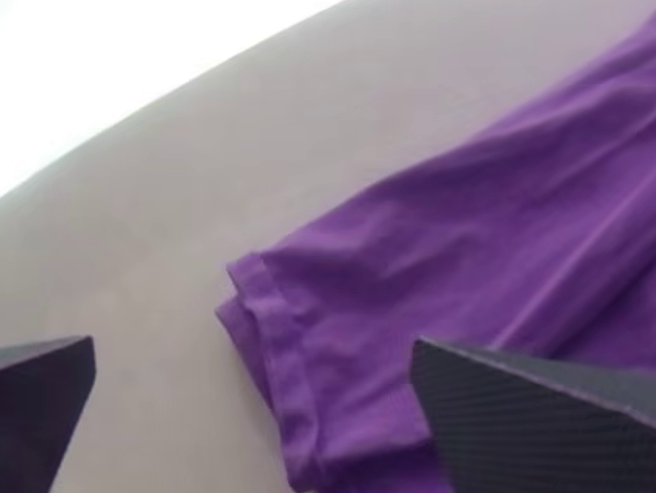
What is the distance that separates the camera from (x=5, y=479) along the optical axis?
0.07 meters

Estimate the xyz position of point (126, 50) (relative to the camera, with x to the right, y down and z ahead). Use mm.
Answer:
(-182, -180, 447)

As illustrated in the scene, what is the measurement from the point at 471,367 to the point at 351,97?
0.28m

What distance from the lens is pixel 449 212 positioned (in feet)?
0.87

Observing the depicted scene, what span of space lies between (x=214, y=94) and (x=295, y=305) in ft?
0.60

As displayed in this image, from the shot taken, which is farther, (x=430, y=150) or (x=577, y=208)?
(x=430, y=150)

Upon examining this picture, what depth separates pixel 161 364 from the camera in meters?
0.28

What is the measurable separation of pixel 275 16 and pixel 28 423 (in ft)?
1.32

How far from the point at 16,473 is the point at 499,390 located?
0.08 metres

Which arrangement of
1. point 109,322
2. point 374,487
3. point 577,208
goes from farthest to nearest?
point 109,322 > point 577,208 > point 374,487

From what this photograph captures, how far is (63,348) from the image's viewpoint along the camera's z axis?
8.5 cm

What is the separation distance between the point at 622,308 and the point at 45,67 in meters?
0.48

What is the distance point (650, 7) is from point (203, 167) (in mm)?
353

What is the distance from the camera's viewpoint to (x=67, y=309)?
305mm

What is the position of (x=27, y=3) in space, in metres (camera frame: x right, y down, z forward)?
(-0.248, -0.205, 0.368)

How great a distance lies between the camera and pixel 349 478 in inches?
8.81

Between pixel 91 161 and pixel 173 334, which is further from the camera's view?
pixel 91 161

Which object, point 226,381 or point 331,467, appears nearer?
point 331,467

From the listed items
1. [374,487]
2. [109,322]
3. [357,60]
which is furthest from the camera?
[357,60]

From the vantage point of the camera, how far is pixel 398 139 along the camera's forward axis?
314mm

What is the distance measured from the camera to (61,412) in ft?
0.28

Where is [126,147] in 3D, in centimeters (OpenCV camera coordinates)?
(-14.2, -7.0, 36.0)

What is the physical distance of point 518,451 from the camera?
2.90 inches
